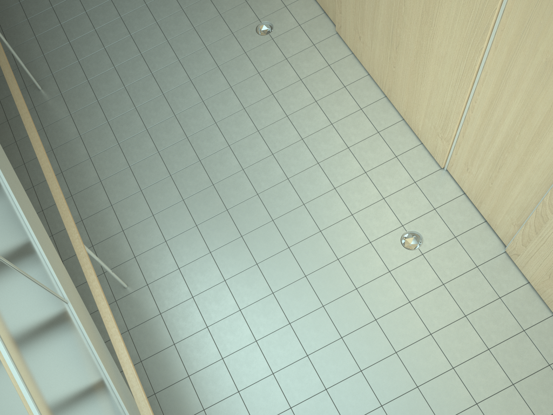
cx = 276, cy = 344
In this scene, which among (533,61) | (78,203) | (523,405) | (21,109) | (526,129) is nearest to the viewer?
(533,61)

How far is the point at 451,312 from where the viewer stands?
378cm

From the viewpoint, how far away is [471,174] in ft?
12.6

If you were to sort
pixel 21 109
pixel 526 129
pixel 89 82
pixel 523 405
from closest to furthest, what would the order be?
pixel 526 129, pixel 523 405, pixel 21 109, pixel 89 82

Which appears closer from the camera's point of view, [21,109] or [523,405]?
[523,405]

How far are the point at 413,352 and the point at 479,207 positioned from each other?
1.42 metres

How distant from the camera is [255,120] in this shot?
4.56 meters

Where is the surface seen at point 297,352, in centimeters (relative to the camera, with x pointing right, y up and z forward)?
(18, -6, 384)

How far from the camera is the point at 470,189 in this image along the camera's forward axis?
395cm

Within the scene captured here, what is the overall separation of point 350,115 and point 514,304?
2.36 m

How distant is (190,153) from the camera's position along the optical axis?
454cm

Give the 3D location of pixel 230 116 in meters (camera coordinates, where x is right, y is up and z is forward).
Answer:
(-0.46, 2.30, 4.62)

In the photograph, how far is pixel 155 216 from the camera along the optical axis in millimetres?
4384

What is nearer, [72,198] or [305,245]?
[305,245]

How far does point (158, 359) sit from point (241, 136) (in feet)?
7.70

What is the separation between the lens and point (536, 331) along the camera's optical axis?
3.65m

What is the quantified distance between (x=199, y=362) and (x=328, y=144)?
2.41m

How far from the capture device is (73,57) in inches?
201

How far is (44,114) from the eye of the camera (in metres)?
4.92

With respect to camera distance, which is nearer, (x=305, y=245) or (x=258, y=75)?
(x=305, y=245)

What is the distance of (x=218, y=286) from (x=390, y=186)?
181cm

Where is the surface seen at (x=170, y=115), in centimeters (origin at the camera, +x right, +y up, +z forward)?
(-109, 235, 471)

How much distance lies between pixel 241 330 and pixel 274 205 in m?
1.25
